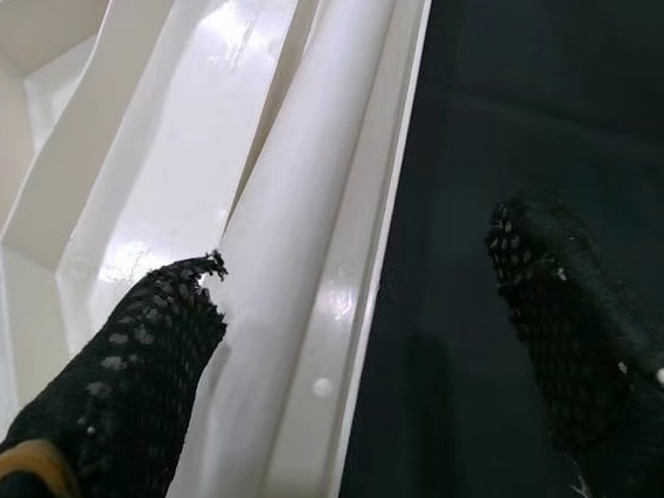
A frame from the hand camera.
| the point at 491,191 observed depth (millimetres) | 191 |
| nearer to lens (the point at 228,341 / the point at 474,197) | point at 228,341 |
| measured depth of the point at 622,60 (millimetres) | 221 |
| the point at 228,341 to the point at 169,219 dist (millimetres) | 70 |
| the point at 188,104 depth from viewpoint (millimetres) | 179 |
